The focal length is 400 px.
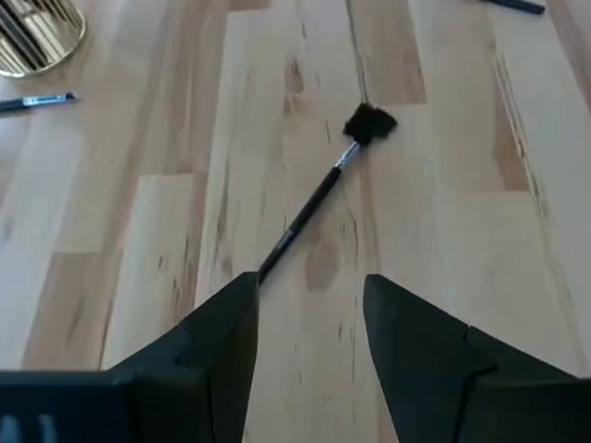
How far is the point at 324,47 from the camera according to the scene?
0.277 metres

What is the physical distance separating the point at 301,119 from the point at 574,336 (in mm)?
182

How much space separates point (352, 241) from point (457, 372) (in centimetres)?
14.9

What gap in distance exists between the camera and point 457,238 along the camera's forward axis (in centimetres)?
20.7

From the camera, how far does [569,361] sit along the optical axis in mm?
178

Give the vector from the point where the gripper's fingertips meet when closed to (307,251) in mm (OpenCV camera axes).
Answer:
(0, -4, 102)

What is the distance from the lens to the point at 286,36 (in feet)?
0.937

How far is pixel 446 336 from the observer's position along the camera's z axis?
0.235 ft

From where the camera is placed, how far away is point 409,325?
3.10 inches

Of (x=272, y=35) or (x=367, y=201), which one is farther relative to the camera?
(x=272, y=35)

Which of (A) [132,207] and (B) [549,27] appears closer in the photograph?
(A) [132,207]

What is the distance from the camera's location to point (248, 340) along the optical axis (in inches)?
3.37

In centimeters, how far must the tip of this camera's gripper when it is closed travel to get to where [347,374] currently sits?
9.0

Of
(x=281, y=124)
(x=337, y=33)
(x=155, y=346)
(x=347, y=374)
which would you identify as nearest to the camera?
(x=155, y=346)

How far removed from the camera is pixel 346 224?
216 millimetres

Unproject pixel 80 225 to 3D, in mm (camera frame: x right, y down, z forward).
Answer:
(-127, 2, 231)

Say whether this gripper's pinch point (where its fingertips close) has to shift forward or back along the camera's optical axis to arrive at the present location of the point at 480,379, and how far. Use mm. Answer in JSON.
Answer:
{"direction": "back", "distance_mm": 51}

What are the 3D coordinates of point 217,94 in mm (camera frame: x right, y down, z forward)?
(-53, -86, 267)

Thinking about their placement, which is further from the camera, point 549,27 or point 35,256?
point 549,27

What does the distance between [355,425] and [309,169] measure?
0.135 meters

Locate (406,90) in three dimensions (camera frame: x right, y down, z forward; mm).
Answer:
(70, -83, 254)

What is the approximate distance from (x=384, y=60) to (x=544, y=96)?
0.098 metres

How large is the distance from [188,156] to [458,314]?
0.175 m

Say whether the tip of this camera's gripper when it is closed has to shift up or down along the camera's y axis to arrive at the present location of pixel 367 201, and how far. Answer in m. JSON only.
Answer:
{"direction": "up", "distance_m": 0.031}

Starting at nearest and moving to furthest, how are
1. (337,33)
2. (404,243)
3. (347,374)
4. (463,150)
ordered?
(347,374) → (404,243) → (463,150) → (337,33)

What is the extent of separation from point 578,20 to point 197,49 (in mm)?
258

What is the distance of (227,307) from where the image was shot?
8.1 cm
